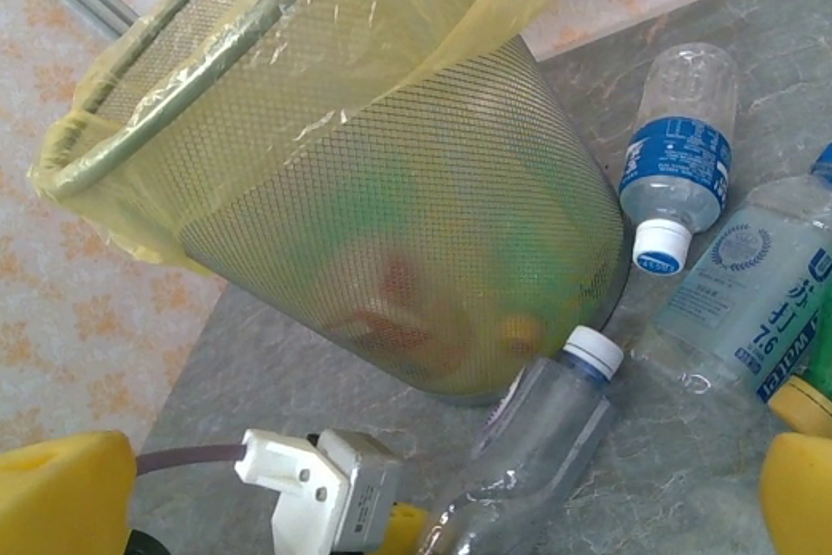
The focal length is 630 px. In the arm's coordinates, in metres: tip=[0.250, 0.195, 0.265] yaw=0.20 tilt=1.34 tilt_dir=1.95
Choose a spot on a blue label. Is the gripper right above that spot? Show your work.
Blue label: at (681, 147)
Going straight down, the gripper lands: below the picture
Error right in the picture ~ 0.033 m
Error up in the picture ~ 0.261 m
Picture right, in the arm's axes = (cos(yaw), sin(yaw)) = (cos(0.20), sin(0.20)) = (0.980, 0.199)
Picture up, in the arm's axes = (-sin(yaw), cos(yaw)) = (-0.199, 0.980)
Move = error right * picture right + error up * picture up = 0.033 * (0.980, 0.199) + 0.261 * (-0.199, 0.980) = (-0.020, 0.262) m
New position = tip + move = (0.250, 0.195) + (-0.020, 0.262) = (0.230, 0.457) m
Distance to move = sqrt((-0.020)**2 + 0.262**2) = 0.263 m
Lined up (within 0.02 m)? 0.263 >= 0.02, so no
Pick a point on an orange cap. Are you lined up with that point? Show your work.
Orange cap: at (800, 405)
Going straight down, the gripper lands: below the picture
Error right in the picture ~ 0.031 m
Error up in the picture ~ 0.097 m
Picture right, in the arm's axes = (cos(yaw), sin(yaw)) = (cos(0.20), sin(0.20)) = (0.980, 0.199)
Picture up, in the arm's axes = (-sin(yaw), cos(yaw)) = (-0.199, 0.980)
Move = error right * picture right + error up * picture up = 0.031 * (0.980, 0.199) + 0.097 * (-0.199, 0.980) = (0.011, 0.101) m
New position = tip + move = (0.250, 0.195) + (0.011, 0.101) = (0.261, 0.296) m
Distance to move = sqrt(0.011**2 + 0.101**2) = 0.102 m
Lined up (within 0.02 m)? 0.102 >= 0.02, so no
